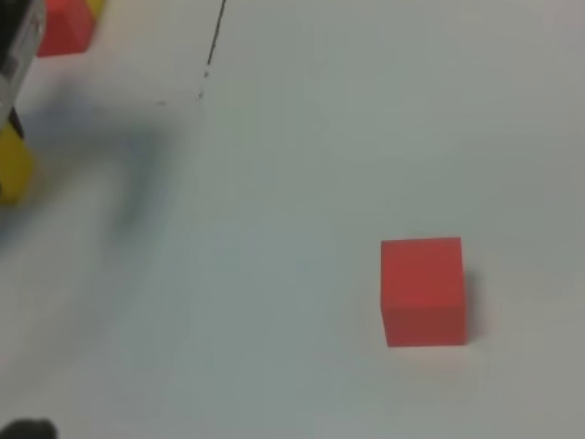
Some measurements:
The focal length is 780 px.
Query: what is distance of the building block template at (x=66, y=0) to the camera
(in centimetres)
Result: About 57.2 centimetres
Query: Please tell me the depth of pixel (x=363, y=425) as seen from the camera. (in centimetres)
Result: About 36.8 centimetres
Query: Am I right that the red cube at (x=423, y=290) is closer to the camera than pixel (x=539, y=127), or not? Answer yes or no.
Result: Yes
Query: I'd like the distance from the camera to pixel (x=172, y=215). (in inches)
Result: About 18.8 inches
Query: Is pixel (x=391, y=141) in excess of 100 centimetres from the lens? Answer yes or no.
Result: No
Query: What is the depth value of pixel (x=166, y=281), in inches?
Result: About 17.5 inches
